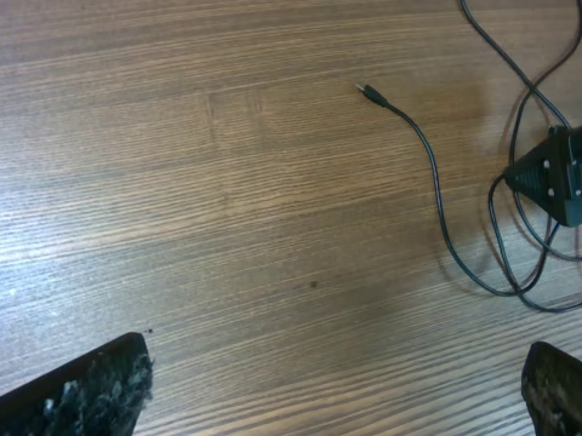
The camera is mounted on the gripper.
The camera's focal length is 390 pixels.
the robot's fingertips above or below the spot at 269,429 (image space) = above
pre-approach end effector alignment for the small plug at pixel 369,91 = right 23 mm / up 24 mm
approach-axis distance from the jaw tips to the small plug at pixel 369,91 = 265 mm
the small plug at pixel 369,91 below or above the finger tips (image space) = above
